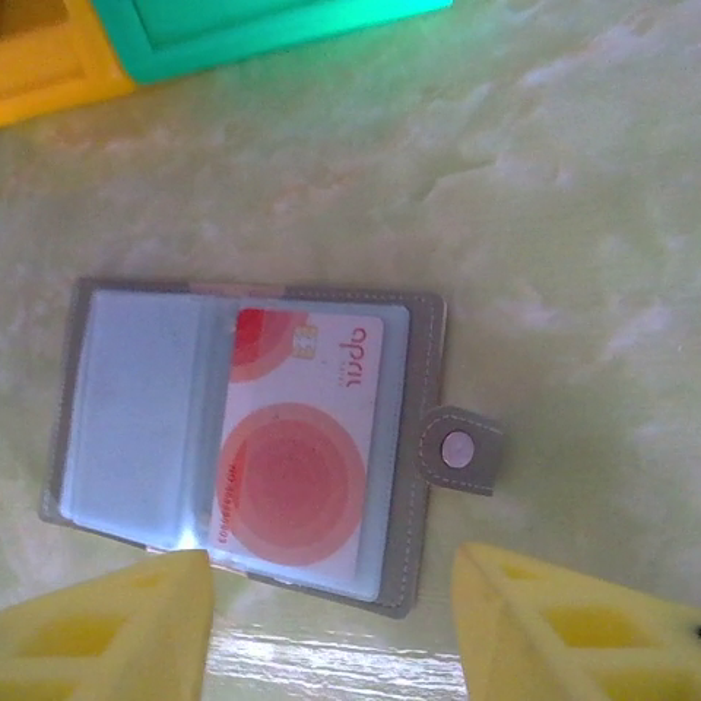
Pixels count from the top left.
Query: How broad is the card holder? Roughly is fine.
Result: 102 millimetres
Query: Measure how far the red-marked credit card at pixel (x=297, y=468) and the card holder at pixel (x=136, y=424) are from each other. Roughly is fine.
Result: 70 millimetres
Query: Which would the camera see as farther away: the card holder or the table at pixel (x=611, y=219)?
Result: The card holder
